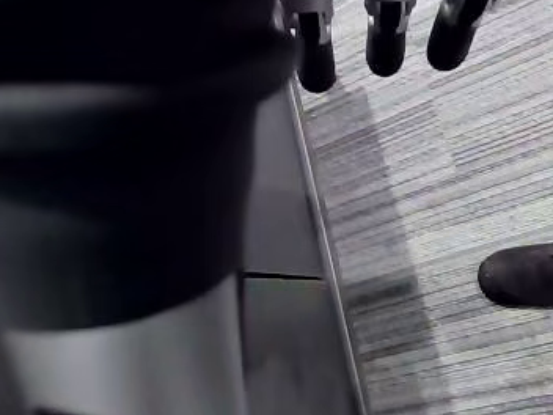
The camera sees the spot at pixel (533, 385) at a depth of 53.6 cm.
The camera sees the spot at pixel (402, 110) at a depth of 67.9 cm.
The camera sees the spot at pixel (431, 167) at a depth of 64.2 cm.
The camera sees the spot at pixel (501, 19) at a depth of 61.5 cm.
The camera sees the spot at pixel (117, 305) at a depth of 7.8 cm.
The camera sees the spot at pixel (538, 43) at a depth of 58.4 cm.
